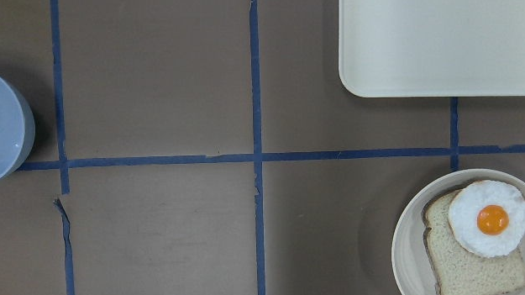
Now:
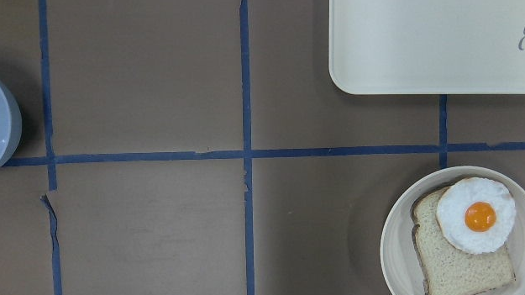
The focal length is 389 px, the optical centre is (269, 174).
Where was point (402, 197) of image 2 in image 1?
[413, 201]
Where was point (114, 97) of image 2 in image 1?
[126, 101]
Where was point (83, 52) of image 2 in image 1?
[95, 57]
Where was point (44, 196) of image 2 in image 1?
[56, 199]
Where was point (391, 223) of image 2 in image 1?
[402, 227]
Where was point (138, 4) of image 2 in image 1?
[149, 9]
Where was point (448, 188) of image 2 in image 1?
[459, 191]
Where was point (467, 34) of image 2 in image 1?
[478, 36]
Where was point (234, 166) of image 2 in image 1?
[245, 170]
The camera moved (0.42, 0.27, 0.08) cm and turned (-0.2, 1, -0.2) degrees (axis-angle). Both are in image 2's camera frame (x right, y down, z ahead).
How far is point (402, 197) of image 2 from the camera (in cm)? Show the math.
In image 1: (413, 201)
Lens distortion: small
Without the rotation = (413, 201) rotated by (0.2, -1, 0.2) degrees = (405, 200)
Disparity in x = 405 - 402 = 3 px, too small to triangulate
Estimated depth ~ 45.9 cm
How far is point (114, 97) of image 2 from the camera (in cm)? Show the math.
In image 1: (126, 101)
Lens distortion: small
Without the rotation = (126, 101) rotated by (0.2, -1, 0.2) degrees = (118, 99)
Disparity in x = 118 - 114 = 4 px, too small to triangulate
Estimated depth ~ 47.6 cm
